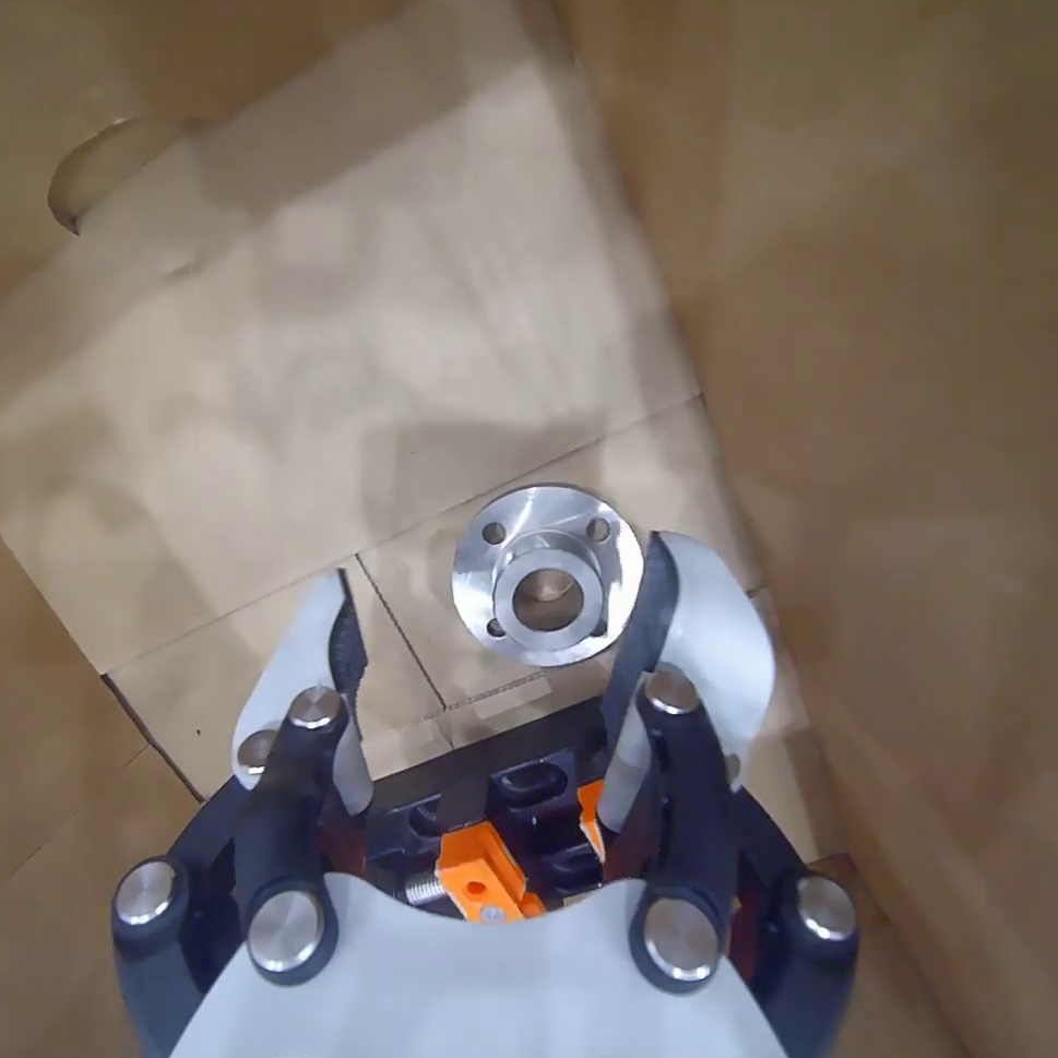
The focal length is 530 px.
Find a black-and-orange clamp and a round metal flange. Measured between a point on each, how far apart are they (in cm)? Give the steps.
Black-and-orange clamp: pixel (490, 841), depth ≈ 15.8 cm
Round metal flange: pixel (546, 586), depth ≈ 16.6 cm
Gap in the image plane ≈ 7.6 cm
Depth gap = 16.6 − 15.8 = 0.8 cm
Distance = √(gap in the image plane² + depth gap²) = √(7.6² + 0.8²) = 7.6 cm
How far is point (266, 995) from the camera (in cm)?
6.3
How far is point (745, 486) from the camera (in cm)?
14.8
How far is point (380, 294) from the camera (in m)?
0.15
